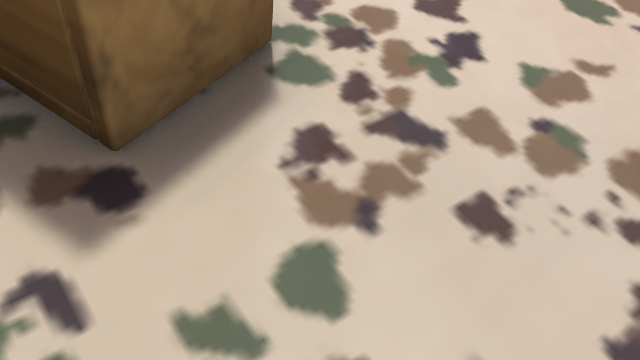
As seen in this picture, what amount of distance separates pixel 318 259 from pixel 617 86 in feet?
0.49

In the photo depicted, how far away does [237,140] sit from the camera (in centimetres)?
18.5

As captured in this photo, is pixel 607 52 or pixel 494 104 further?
pixel 607 52

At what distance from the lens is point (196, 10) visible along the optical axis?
0.571ft

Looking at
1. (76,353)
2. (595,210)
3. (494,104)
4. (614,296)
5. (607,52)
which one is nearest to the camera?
(76,353)

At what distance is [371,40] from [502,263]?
0.357ft

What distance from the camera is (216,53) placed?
0.637 feet

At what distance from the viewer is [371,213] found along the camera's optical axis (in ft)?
0.56

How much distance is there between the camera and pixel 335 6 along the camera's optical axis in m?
0.24

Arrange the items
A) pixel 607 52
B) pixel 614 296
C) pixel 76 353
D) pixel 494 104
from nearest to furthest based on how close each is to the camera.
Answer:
pixel 76 353, pixel 614 296, pixel 494 104, pixel 607 52

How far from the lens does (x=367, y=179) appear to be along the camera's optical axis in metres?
0.18

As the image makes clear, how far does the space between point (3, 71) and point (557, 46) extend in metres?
0.21

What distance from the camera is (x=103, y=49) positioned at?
150 millimetres

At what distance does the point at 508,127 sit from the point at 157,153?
0.397ft

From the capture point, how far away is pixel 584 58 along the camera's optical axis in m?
0.24

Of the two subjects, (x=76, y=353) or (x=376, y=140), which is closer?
(x=76, y=353)

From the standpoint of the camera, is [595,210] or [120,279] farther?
[595,210]

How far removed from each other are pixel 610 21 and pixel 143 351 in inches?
9.49

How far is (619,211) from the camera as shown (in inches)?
7.17

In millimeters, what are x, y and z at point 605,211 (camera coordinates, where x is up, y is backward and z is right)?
(-10, -181, 91)

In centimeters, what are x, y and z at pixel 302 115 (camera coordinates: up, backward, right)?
(2.2, -19.6, -0.6)

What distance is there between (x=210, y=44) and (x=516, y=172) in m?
0.11

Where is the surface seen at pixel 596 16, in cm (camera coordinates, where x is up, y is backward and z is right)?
(7.5, -26.1, 12.6)
